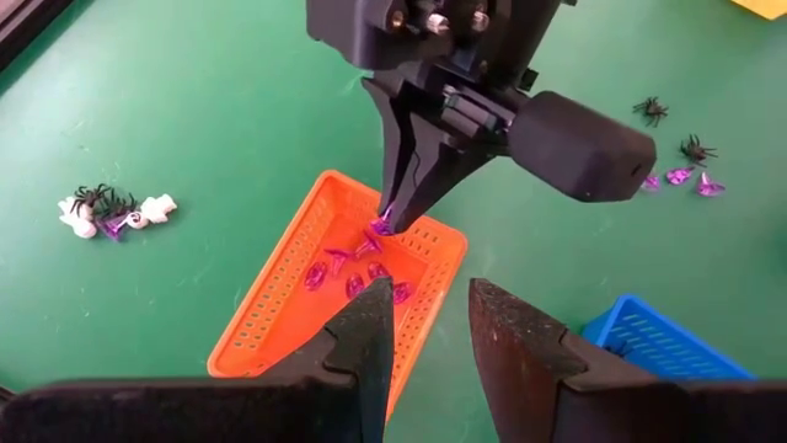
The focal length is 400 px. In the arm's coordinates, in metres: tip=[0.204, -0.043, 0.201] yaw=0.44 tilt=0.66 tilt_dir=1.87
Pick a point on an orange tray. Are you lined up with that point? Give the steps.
Orange tray: at (283, 313)
Spot straight below the gripper: (381, 329)
Error right in the picture ≈ -0.074 m
Error up in the picture ≈ 0.012 m
Picture right, in the arm's axes = (cos(yaw), sin(yaw)) = (cos(0.44), sin(0.44)) = (0.905, 0.426)
Picture up, in the arm's axes = (-sin(yaw), cos(yaw)) = (-0.426, 0.905)
Move = error right × picture right + error up × picture up = -0.074 × (0.905, 0.426) + 0.012 × (-0.426, 0.905) = (-0.072, -0.021) m
New position = tip + move = (0.204, -0.043) + (-0.072, -0.021) = (0.132, -0.064) m
Length of the move = √((-0.072)² + (-0.021)²) = 0.075 m
Lined up (within 0.02 m)? 0.075 ≥ 0.02, so no
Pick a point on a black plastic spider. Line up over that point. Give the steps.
Black plastic spider: at (654, 111)
Spot straight below the gripper: (381, 329)
Error right in the picture ≈ 0.259 m
Error up in the picture ≈ 0.202 m
Picture right, in the arm's axes = (cos(yaw), sin(yaw)) = (cos(0.44), sin(0.44)) = (0.905, 0.426)
Picture up, in the arm's axes = (-sin(yaw), cos(yaw)) = (-0.426, 0.905)
Move = error right × picture right + error up × picture up = 0.259 × (0.905, 0.426) + 0.202 × (-0.426, 0.905) = (0.148, 0.293) m
New position = tip + move = (0.204, -0.043) + (0.148, 0.293) = (0.352, 0.250) m
Length of the move = √(0.148² + 0.293²) = 0.328 m
Already lined up (within 0.02 m)? 0.328 ≥ 0.02, so no
